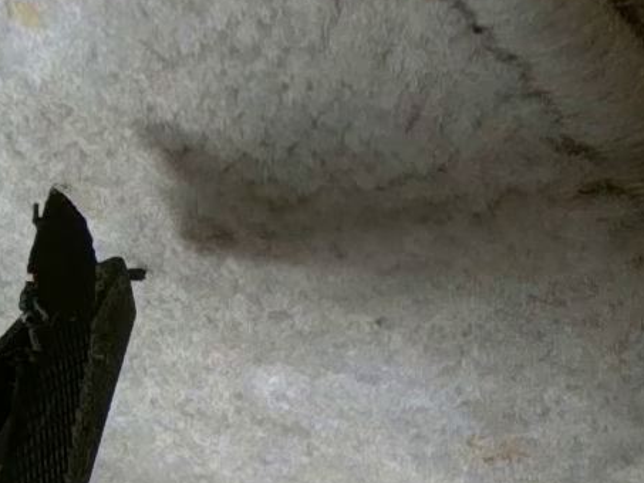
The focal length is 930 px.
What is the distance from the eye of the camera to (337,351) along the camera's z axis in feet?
0.52

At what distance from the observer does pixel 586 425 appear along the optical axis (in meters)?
0.15

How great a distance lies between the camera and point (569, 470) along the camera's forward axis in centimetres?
16.9

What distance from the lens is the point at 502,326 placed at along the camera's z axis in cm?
13.6

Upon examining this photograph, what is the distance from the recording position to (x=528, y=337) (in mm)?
137

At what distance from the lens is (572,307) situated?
126mm

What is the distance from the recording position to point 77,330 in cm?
11.4

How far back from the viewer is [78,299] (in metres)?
0.11
